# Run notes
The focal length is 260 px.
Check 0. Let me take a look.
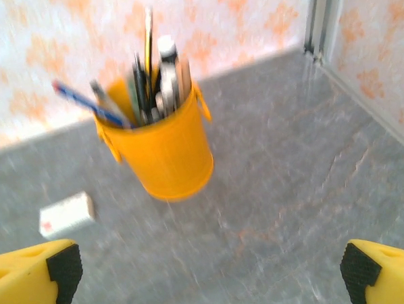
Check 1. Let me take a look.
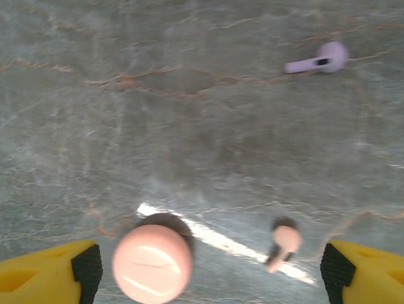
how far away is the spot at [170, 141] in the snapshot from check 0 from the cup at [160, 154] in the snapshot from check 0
0.017 m
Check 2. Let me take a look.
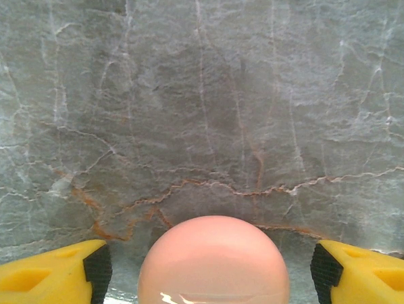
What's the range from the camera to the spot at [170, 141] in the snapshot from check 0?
The spot at [170, 141] in the snapshot from check 0 sits about 0.235 m away.
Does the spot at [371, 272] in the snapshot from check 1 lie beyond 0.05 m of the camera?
Yes
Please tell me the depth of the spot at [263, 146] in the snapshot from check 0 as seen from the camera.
0.324 m.
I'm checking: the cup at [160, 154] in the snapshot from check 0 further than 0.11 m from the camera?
Yes
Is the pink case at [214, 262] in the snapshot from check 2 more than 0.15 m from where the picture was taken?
No
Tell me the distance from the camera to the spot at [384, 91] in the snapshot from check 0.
About 0.364 m from the camera.
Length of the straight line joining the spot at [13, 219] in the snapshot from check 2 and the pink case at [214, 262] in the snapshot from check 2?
0.070 m
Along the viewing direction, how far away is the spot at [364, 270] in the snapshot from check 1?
Around 0.068 m.
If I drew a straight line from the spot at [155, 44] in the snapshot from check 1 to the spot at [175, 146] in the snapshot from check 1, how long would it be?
About 0.064 m, straight-line.
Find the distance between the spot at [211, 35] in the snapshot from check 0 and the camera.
0.418 m, roughly.
